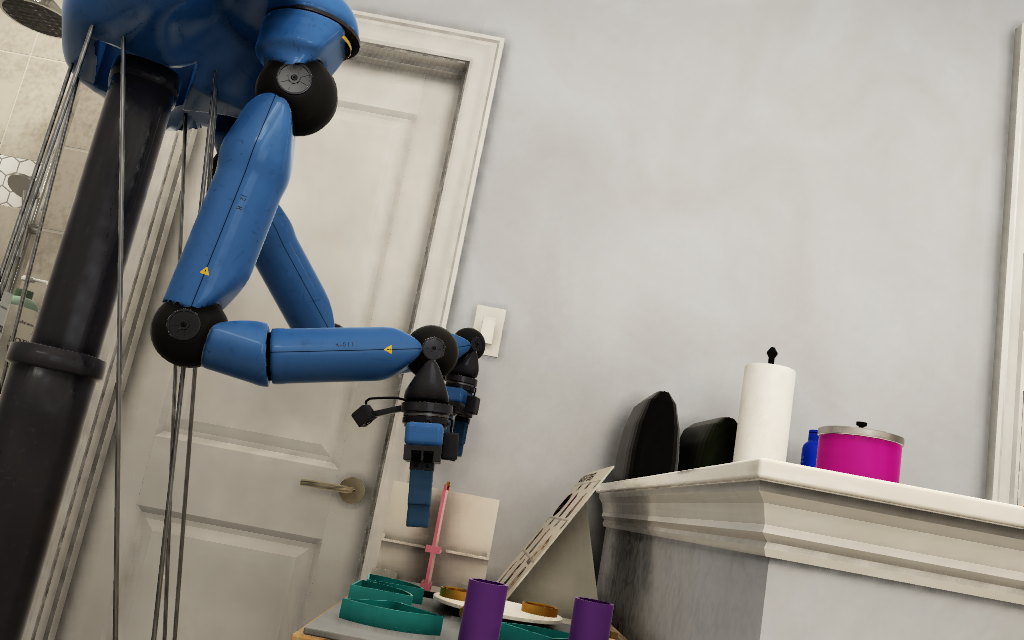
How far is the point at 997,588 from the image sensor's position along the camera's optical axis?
2.755 feet

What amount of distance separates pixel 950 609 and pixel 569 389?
3.941 feet

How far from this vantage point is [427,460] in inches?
44.93

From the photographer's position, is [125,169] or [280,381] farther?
[125,169]

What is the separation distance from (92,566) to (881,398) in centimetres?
185.2

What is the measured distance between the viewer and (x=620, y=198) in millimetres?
2102

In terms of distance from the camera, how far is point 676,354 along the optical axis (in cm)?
202.6

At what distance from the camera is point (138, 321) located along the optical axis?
203.7 cm

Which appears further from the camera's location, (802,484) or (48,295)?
(48,295)

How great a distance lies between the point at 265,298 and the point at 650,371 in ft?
3.09

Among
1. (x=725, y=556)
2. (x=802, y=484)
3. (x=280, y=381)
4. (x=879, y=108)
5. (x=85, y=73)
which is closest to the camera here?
(x=802, y=484)

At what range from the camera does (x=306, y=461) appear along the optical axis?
79.45 inches

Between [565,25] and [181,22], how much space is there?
1211 mm

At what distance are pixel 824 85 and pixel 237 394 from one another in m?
1.64

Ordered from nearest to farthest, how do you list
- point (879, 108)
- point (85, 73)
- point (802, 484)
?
1. point (802, 484)
2. point (85, 73)
3. point (879, 108)

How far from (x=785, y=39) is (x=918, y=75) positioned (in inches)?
13.77

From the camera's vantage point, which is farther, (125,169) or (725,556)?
(125,169)

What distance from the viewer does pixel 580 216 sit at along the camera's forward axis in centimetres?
208.8

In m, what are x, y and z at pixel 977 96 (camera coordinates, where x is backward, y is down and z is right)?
(-2.194, -0.568, 1.183)

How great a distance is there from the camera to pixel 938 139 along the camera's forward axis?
2.17 m

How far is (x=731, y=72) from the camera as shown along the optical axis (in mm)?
2183

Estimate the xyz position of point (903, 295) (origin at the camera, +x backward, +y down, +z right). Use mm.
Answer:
(-2077, -59, 942)

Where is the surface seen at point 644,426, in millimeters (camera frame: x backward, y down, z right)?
(-1761, 217, 270)
